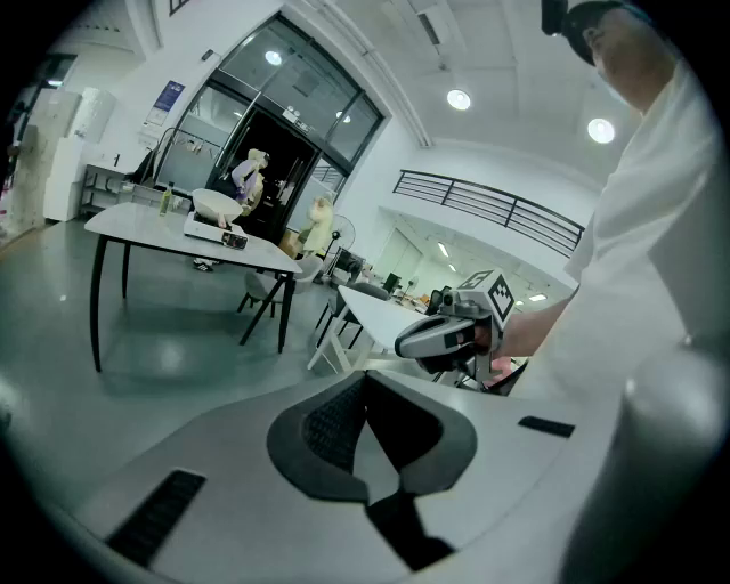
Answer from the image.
the spot at pixel 333,181 depth from viewpoint (feet):
12
the spot at pixel 399,164 range from camera (feet):
13
camera proximity the spot at pixel 480,194 vs the spot at pixel 254,368:
spot at pixel 254,368
